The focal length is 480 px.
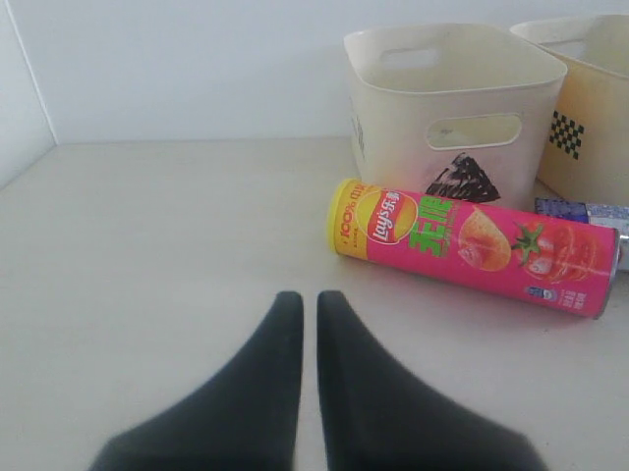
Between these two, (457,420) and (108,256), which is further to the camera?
(108,256)

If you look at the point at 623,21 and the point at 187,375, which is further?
the point at 623,21

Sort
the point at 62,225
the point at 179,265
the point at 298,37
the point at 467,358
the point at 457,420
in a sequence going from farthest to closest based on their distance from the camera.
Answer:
the point at 298,37, the point at 62,225, the point at 179,265, the point at 467,358, the point at 457,420

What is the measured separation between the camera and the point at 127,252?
0.49 metres

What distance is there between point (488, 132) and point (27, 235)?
0.51m

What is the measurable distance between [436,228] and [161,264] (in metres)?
0.26

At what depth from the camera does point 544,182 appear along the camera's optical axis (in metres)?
0.53

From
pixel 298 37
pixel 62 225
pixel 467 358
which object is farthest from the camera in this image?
pixel 298 37

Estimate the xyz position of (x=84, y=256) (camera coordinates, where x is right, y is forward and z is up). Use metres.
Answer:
(-0.227, 0.484, -0.043)

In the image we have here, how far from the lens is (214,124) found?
27.77 inches

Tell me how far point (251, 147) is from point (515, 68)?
35.3cm

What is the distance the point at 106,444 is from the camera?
1.003 feet

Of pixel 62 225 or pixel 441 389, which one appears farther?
pixel 62 225

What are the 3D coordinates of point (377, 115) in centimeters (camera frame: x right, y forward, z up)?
(5.8, 43.3, 8.8)

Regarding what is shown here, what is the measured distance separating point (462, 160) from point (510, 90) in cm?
7.4

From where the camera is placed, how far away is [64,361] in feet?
1.21

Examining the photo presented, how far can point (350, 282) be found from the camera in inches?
16.72

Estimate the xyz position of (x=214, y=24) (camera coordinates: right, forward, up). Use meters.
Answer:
(-0.126, 0.626, 0.244)

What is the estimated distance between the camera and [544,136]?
0.45m

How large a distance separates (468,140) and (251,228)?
264 millimetres

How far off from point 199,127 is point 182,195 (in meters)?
0.17

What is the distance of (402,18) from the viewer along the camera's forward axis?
1.983 feet

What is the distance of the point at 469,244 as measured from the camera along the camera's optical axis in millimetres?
371
